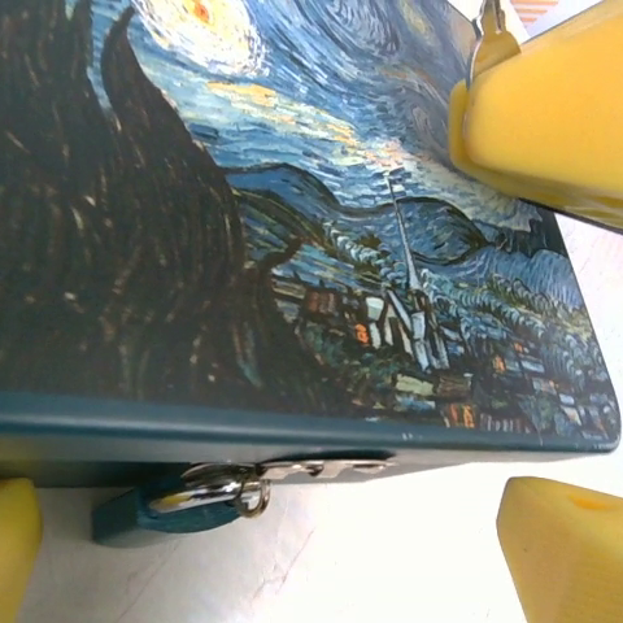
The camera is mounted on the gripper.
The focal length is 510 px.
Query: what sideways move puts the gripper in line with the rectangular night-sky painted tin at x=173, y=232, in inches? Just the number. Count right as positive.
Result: -0.4
